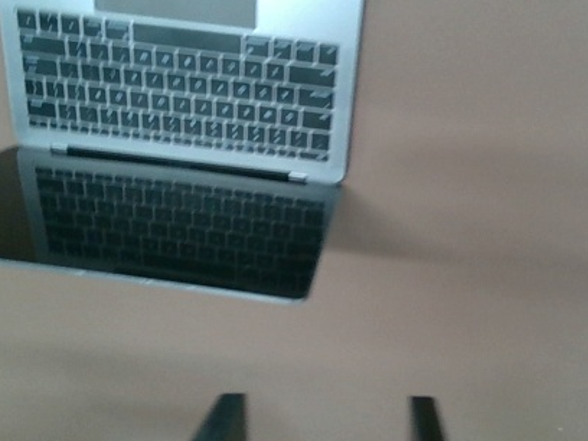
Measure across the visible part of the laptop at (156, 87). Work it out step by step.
True size ≈ 30.4 cm
Edges: (6, 67), (350, 115)
Size in the image = √((350 - 6)² + (115 - 67)²) = 347 px
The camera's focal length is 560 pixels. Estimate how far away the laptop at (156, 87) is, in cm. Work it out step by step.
Depth = focal length × true size / size in the image = 560 × 30.4 / 347 = 49.1 cm
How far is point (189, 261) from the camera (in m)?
0.346
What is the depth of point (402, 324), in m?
0.565
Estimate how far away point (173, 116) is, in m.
0.492
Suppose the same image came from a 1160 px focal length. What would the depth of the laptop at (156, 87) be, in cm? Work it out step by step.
Depth = focal length × true size / size in the image = 1160 × 30.4 / 347 = 101.6 cm
